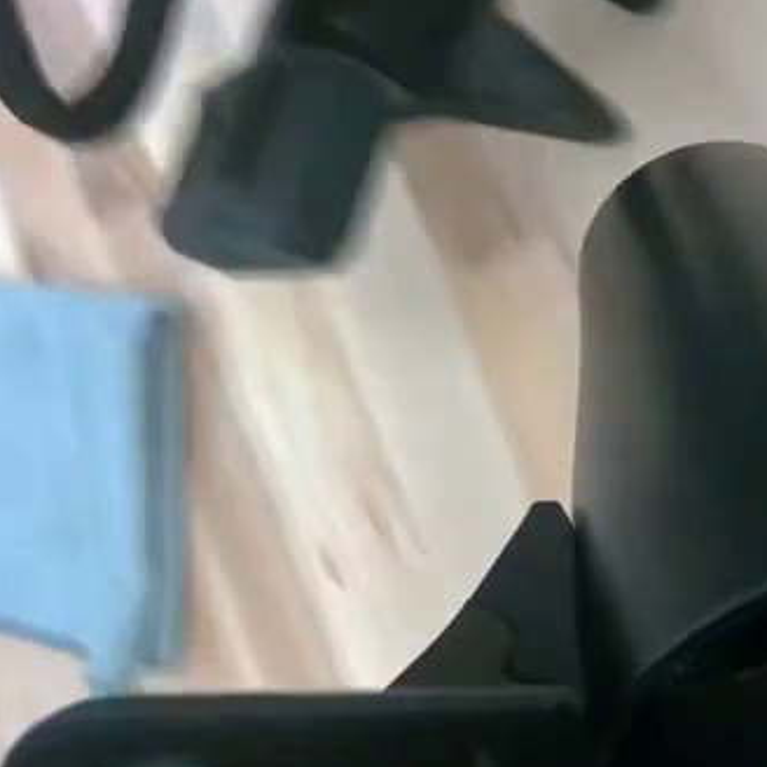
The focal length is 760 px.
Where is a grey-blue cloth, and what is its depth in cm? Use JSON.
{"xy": [43, 368], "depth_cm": 29.5}
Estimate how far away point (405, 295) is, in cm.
25.1
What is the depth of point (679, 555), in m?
0.070
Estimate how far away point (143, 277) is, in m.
0.293
